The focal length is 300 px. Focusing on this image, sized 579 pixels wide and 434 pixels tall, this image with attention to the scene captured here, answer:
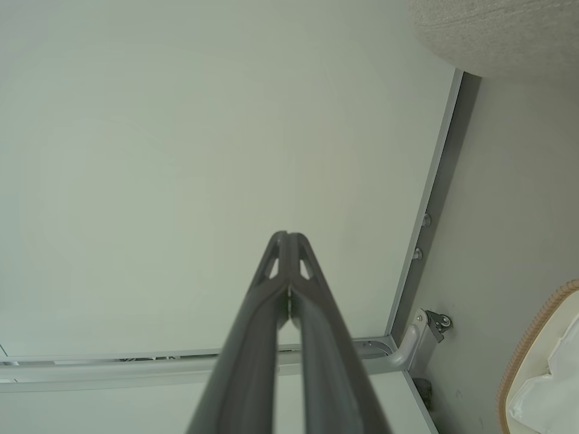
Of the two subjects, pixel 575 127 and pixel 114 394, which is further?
pixel 114 394

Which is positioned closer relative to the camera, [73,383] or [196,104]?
[196,104]

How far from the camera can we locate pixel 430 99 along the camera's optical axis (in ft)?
2.057

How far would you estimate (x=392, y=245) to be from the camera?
2.614ft

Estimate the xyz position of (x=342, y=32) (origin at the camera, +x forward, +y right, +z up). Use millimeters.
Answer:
(552, 99, 346)

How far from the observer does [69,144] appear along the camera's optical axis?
21.76 inches

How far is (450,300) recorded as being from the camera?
0.753m

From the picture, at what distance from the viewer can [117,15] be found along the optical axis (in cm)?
48.3

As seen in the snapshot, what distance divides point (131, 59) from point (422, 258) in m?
0.864

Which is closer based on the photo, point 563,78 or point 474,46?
point 563,78

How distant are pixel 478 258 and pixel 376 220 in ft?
0.769

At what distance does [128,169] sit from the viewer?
0.599 m

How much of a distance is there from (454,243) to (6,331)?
1.173 meters

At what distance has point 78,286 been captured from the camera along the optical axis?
27.40 inches

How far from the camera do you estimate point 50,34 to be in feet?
1.540

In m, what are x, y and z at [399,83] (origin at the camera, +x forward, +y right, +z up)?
(0.606, 0.224, 0.271)

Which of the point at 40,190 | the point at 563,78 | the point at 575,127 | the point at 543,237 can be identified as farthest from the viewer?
the point at 40,190

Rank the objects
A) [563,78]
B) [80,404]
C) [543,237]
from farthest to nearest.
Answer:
1. [80,404]
2. [543,237]
3. [563,78]

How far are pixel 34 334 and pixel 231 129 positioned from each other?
0.759 metres

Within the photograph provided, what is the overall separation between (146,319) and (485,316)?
2.682 ft

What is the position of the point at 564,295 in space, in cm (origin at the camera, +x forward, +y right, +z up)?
(32.9, 30.6, -8.7)

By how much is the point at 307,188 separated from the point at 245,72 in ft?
0.917

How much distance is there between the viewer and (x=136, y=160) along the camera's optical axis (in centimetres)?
59.5
